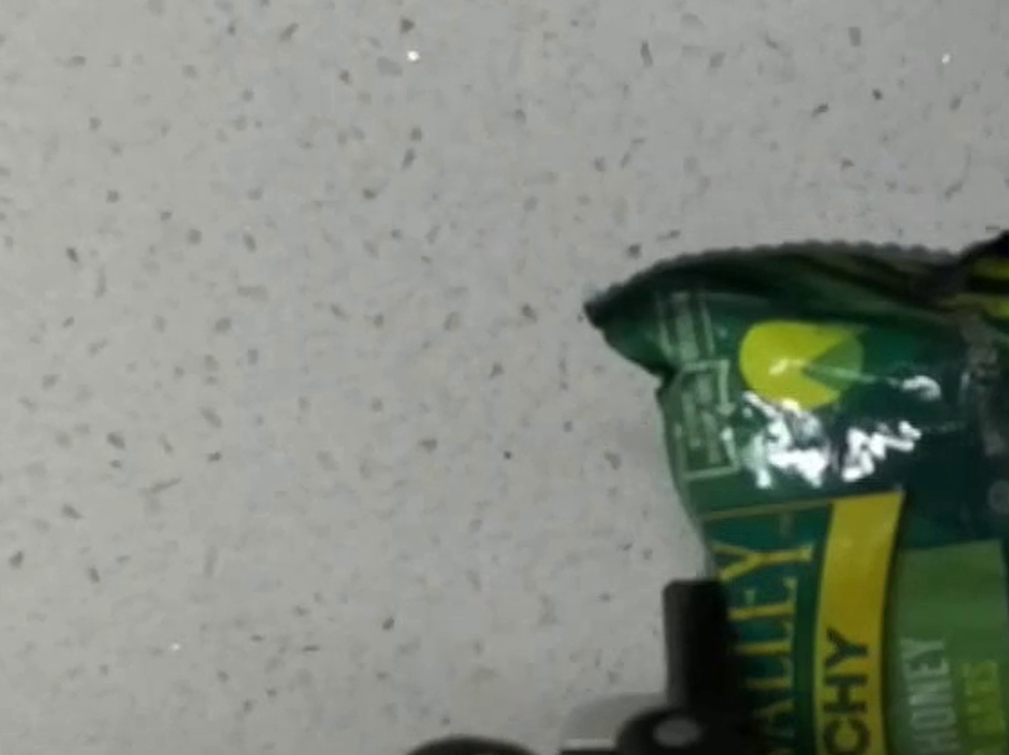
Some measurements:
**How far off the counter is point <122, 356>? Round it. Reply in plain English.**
Measured up from the counter, point <122, 356> is at 0cm.

